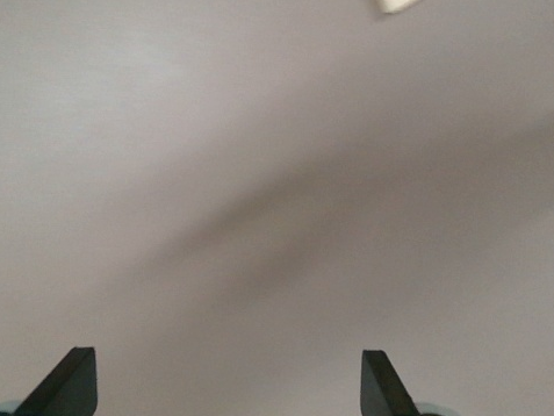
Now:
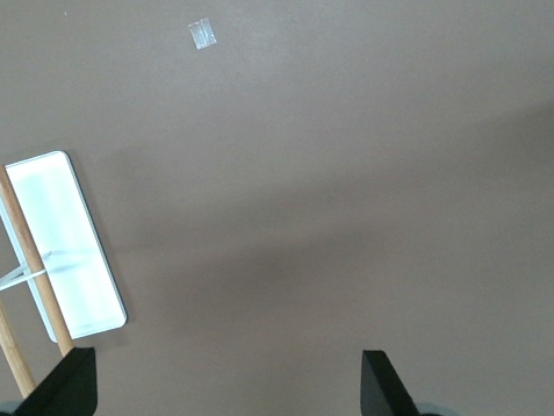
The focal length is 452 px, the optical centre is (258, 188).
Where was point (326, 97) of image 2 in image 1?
[87, 242]
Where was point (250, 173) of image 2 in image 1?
[31, 345]
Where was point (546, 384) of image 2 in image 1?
out of view
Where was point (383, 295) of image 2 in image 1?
out of view
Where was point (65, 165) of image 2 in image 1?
out of view
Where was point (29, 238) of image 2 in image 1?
out of view
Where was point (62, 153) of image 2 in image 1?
out of view
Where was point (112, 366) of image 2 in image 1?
out of view
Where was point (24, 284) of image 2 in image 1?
out of view
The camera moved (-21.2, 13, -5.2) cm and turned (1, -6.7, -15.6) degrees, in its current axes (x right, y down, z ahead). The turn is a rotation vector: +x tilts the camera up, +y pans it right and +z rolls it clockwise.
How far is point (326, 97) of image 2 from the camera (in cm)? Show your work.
Same point in image 1: (87, 242)
Lens distortion: small
With the camera's turn undone = (87, 242) rotated by (-1, 6.7, 15.6) degrees = (136, 208)
Parallax in x = 136 - 326 = -190 px
Pixels from centre = 136 - 258 = -122 px
Depth = (focal length * move right - pixels from centre * move ahead) / parallax = (452 * (-21.2) - (-122) * (-5.2)) / (-190) = (-9582.4 - 634.4) / (-190) = -10216.8 / (-190) = 53.8 cm
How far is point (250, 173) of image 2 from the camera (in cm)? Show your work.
Same point in image 1: (31, 345)
Lens distortion: small
With the camera's turn undone = (31, 345) rotated by (-1, 6.7, 15.6) degrees = (60, 288)
Parallax in x = 60 - 250 = -190 px
Pixels from centre = 60 - 258 = -198 px
Depth = (focal length * move right - pixels from centre * move ahead) / parallax = (452 * (-21.2) - (-198) * (-5.2)) / (-190) = (-9582.4 - 1029.6) / (-190) = -10612 / (-190) = 55.9 cm
